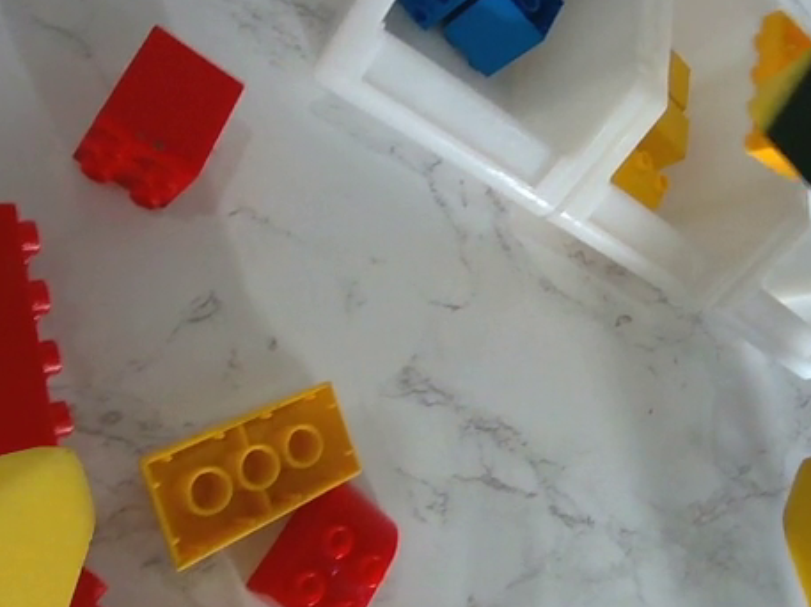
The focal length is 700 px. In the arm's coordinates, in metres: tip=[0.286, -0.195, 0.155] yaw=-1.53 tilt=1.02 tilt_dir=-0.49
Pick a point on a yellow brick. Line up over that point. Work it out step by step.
Yellow brick: pixel (222, 483)
Going straight down, the gripper lands at: (146, 488)
Error right in the image ~ 0.022 m
Error up in the image ~ 0.002 m
Image right, in the arm's axes = (cos(yaw), sin(yaw)) = (cos(-1.53), sin(-1.53)) = (0.041, -0.999)
Image up, in the arm's axes = (-sin(yaw), cos(yaw)) = (0.999, 0.041)
Move = error right * image right + error up * image up = 0.022 * (0.041, -0.999) + 0.002 * (0.999, 0.041) = (0.003, -0.022) m
Goal = tip + move = (0.286, -0.195) + (0.003, -0.022) = (0.289, -0.217) m
Length of the move = sqrt(0.003**2 + (-0.022)**2) = 0.022 m
Lined up before moving (within 0.02 m)? 0.022 >= 0.02, so no
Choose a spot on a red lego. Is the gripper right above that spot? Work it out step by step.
Red lego: pixel (151, 141)
Going straight down, the gripper lands at: (146, 488)
Error right in the image ~ -0.015 m
Error up in the image ~ 0.095 m
Image right, in the arm's axes = (cos(yaw), sin(yaw)) = (cos(-1.53), sin(-1.53)) = (0.041, -0.999)
Image up, in the arm's axes = (-sin(yaw), cos(yaw)) = (0.999, 0.041)
Move = error right * image right + error up * image up = -0.015 * (0.041, -0.999) + 0.095 * (0.999, 0.041) = (0.094, 0.019) m
Goal = tip + move = (0.286, -0.195) + (0.094, 0.019) = (0.380, -0.176) m
Length of the move = sqrt(0.094**2 + 0.019**2) = 0.096 m
Lined up (within 0.02 m)? 0.096 >= 0.02, so no
